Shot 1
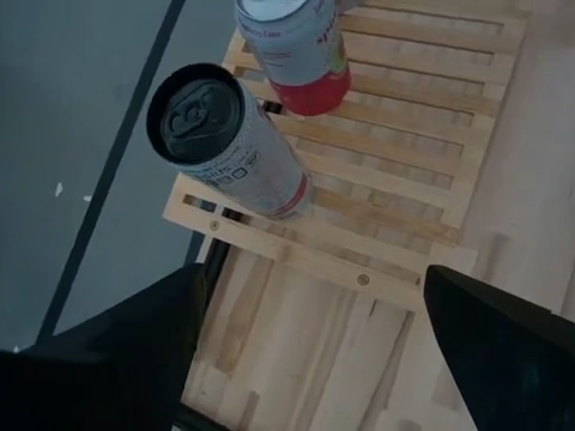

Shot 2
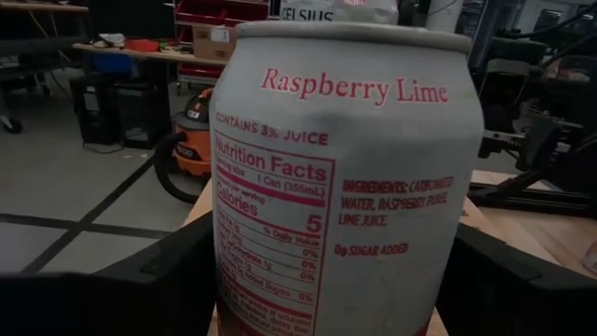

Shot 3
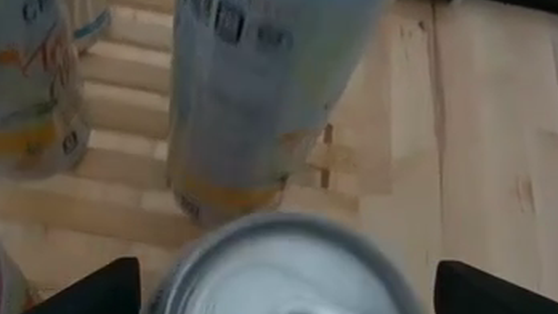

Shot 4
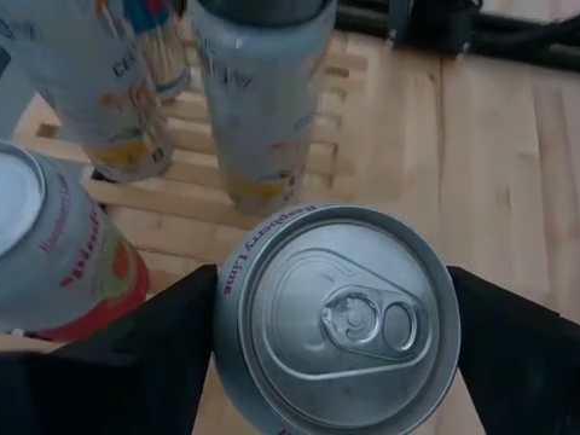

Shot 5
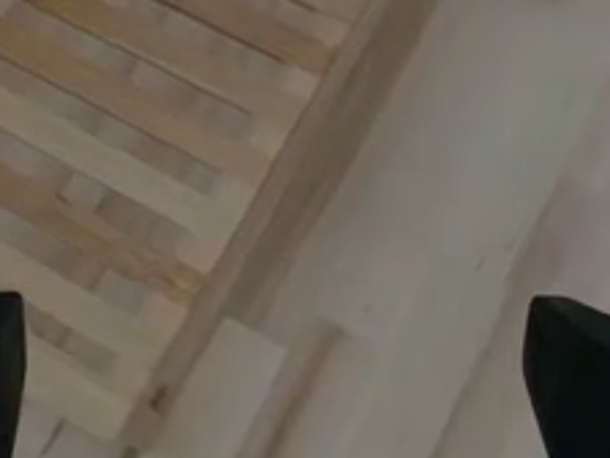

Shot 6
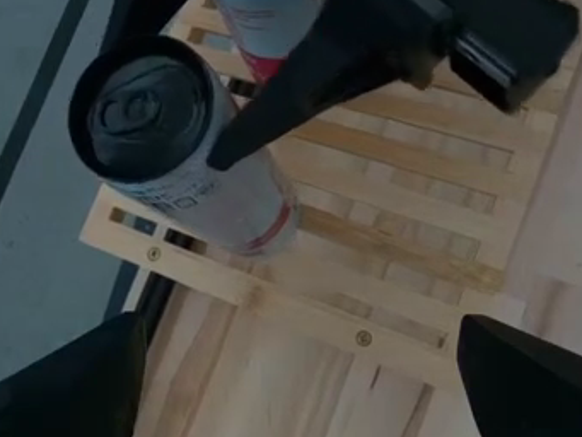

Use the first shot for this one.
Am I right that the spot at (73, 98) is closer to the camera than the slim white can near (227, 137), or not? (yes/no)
No.
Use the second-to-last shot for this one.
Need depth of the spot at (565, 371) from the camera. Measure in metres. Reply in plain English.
About 0.102 meters.
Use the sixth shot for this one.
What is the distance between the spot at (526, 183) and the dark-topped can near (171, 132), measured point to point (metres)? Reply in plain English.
roughly 0.208 meters
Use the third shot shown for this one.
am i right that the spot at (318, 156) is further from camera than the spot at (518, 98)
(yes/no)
No.
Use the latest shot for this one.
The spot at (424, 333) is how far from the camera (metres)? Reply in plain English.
Roughly 0.300 meters from the viewpoint.
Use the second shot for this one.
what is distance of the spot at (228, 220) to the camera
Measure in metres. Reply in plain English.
0.067 meters, roughly.
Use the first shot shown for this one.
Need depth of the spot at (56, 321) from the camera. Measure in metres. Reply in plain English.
1.585 meters from the camera.
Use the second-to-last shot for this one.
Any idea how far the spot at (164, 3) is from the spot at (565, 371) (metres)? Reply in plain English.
About 0.296 meters.
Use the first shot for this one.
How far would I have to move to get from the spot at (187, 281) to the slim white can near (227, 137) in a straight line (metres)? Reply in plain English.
Best guess: 0.112 meters.
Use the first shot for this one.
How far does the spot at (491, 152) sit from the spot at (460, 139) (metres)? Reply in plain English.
My estimate is 0.184 meters.
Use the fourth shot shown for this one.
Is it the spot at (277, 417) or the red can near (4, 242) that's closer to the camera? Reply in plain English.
The spot at (277, 417) sits closer.
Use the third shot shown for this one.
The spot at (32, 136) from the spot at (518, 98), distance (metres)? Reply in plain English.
I'd say 0.497 meters.
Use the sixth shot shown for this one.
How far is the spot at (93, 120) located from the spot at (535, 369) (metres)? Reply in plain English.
The distance is about 0.162 meters.
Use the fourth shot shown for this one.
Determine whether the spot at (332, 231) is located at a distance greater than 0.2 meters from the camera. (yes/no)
No.
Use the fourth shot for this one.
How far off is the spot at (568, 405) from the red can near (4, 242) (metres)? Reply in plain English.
My estimate is 0.162 meters.
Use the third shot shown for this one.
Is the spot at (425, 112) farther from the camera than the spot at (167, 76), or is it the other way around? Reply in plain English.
That would be the spot at (425, 112).
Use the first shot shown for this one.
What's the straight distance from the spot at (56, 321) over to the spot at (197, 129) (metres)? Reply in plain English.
Around 1.729 meters, point to point.
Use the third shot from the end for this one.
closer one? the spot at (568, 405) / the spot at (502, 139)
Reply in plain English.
The spot at (568, 405), I think.
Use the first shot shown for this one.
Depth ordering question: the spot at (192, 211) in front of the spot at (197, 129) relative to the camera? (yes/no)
No.
